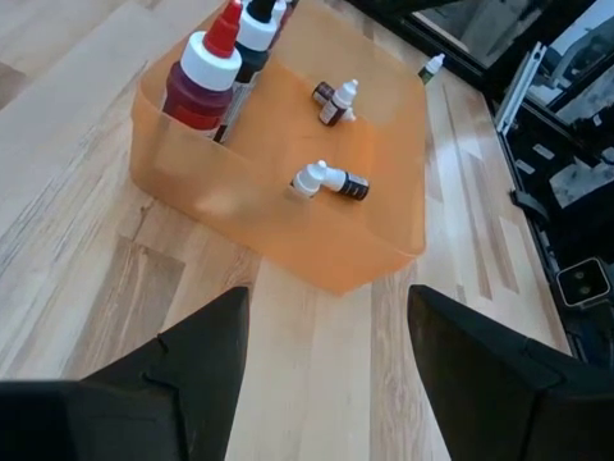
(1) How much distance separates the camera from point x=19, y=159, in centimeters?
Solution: 22.2
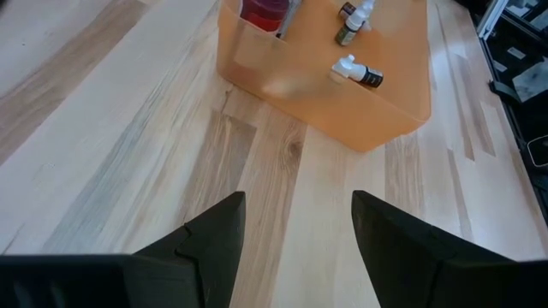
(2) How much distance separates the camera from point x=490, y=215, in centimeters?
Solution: 29.9
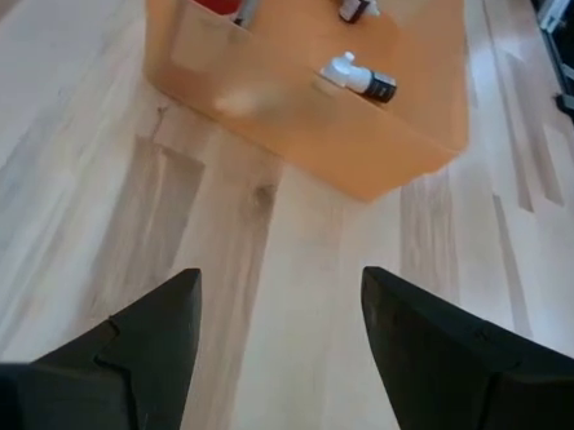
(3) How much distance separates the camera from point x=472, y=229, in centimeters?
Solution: 31.4
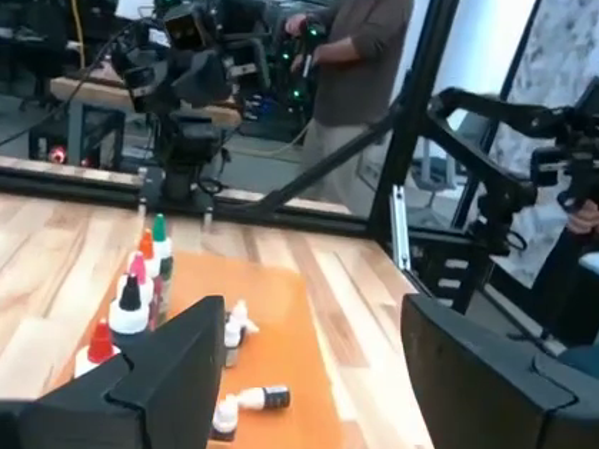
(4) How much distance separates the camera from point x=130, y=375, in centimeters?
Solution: 6.5
